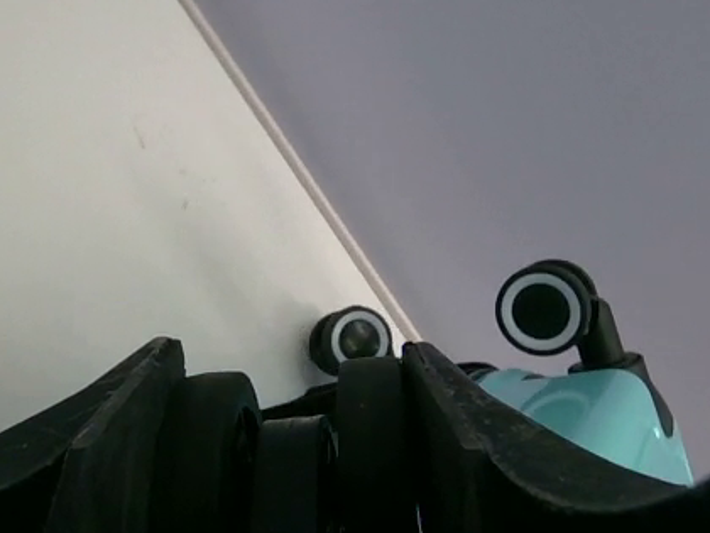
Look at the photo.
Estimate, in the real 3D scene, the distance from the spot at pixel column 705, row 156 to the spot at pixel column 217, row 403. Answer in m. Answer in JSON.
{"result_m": 0.480}
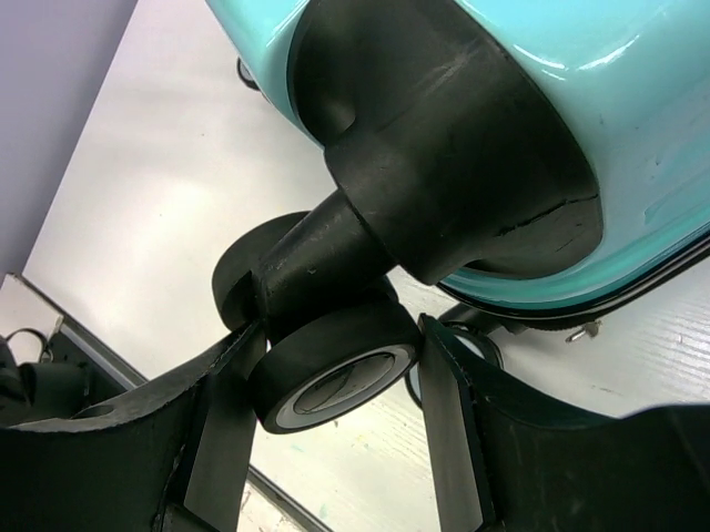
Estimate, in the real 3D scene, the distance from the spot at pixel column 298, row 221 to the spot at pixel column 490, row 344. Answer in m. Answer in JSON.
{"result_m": 0.173}
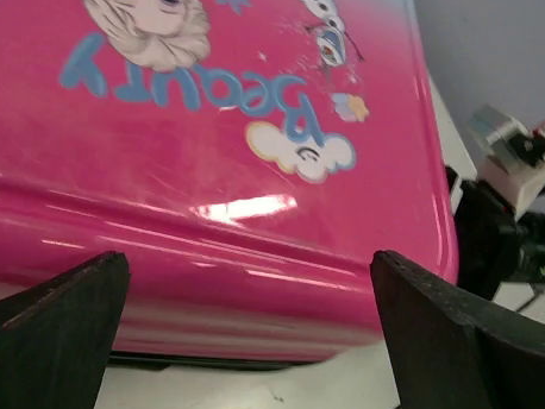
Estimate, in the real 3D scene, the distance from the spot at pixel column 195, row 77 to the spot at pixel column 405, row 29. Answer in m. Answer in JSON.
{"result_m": 0.188}
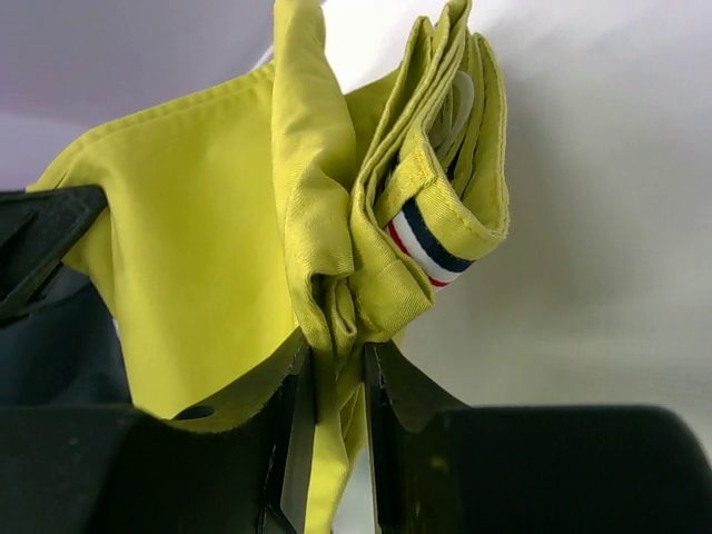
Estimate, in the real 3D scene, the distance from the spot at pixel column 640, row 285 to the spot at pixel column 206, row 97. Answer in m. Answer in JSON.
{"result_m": 0.247}
